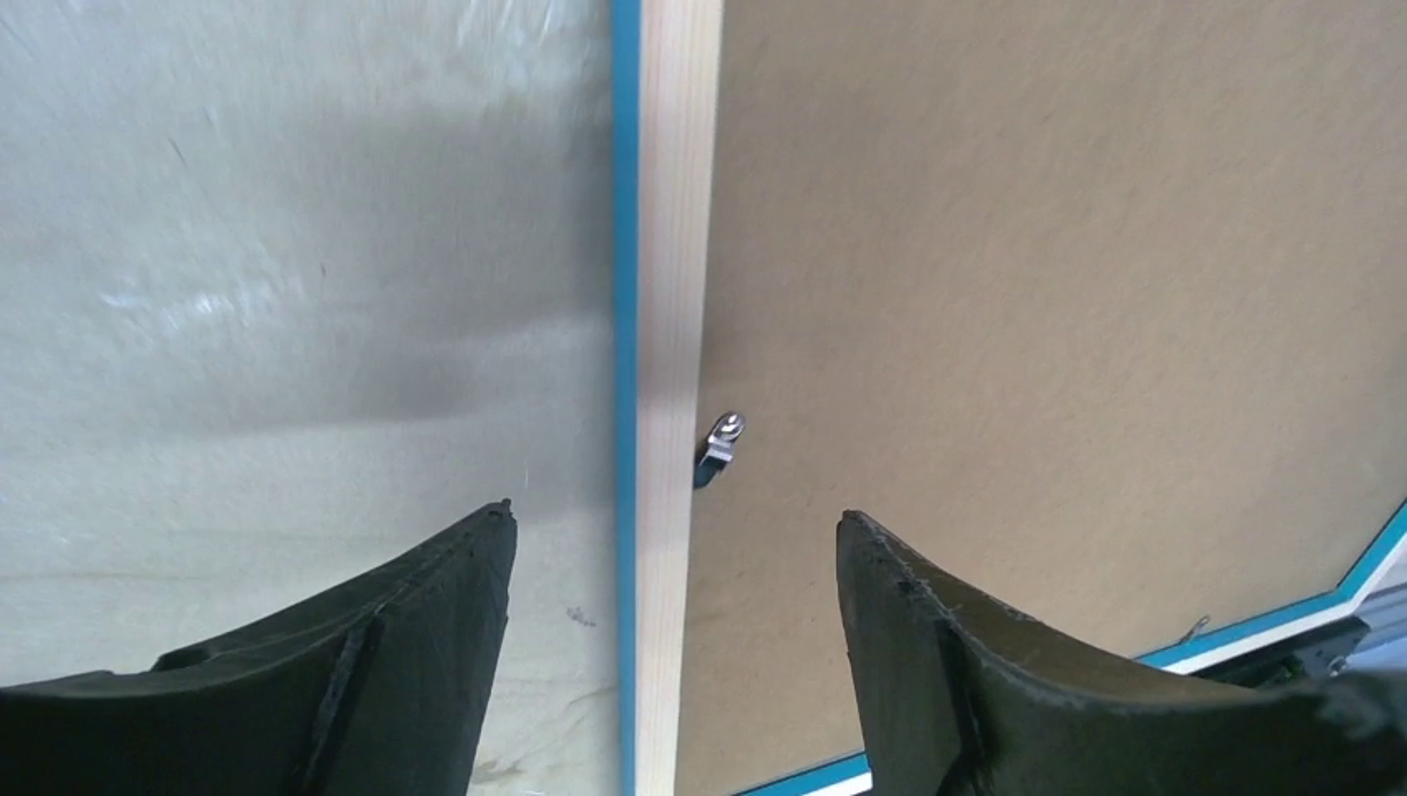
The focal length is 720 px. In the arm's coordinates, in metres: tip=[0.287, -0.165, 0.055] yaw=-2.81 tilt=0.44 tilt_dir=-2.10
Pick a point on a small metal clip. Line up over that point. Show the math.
Small metal clip: pixel (715, 448)
Spot straight below the gripper: (629, 424)
Error right in the image ≈ 0.024 m
Error up in the image ≈ -0.016 m
Image right, in the arm's axes = (cos(yaw), sin(yaw)) = (cos(-2.81), sin(-2.81)) = (-0.946, -0.326)
Image up, in the arm's axes = (-sin(yaw), cos(yaw)) = (0.326, -0.946)
Move = error right × image right + error up × image up = 0.024 × (-0.946, -0.326) + (-0.016) × (0.326, -0.946) = (-0.028, 0.007) m
Goal = tip + move = (0.287, -0.165) + (-0.028, 0.007) = (0.259, -0.158) m
Distance to move = √((-0.028)² + 0.007²) = 0.029 m
Already lined up (within 0.02 m)? 0.029 ≥ 0.02, so no
